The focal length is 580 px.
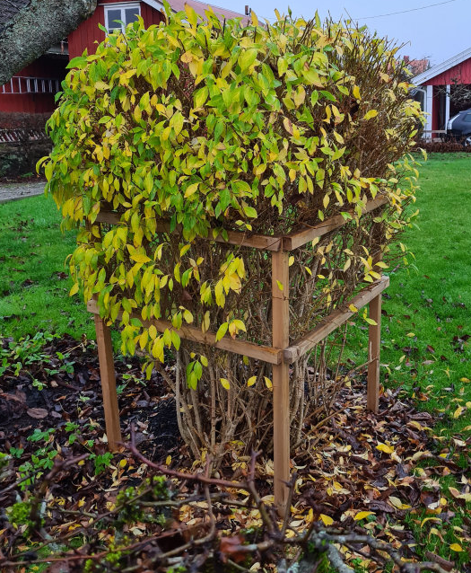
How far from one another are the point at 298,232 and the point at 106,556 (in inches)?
74.2

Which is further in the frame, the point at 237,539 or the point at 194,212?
the point at 194,212

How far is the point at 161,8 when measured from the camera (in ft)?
56.7

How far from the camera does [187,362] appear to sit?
3345mm

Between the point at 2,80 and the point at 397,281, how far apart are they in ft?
15.2

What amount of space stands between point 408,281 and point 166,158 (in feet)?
15.8

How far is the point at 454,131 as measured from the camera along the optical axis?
22.5 meters

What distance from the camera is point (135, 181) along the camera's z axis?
2.69m

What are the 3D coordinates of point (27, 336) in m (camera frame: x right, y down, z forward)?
(-1.83, 0.44, 5.09)

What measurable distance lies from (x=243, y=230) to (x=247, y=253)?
0.83 ft

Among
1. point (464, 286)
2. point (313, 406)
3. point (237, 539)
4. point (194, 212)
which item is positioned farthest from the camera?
point (464, 286)

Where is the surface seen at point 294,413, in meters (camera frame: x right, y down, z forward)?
(0.35, 0.75, 3.44)

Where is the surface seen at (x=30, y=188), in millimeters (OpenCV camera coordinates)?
(-4721, -2268, 13327)

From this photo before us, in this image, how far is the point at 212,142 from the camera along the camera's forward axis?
2386mm

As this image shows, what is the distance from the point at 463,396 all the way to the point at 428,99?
23826 mm

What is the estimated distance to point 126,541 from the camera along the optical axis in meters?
1.25

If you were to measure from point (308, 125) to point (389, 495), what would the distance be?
6.96 feet

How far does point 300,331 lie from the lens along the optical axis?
3.13 m

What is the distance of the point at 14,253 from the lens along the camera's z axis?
7.74m

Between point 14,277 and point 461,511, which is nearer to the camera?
point 461,511

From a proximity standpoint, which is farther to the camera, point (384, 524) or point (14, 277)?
point (14, 277)

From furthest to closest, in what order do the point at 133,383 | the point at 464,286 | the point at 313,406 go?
the point at 464,286 → the point at 133,383 → the point at 313,406

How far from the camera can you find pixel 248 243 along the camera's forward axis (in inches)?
106
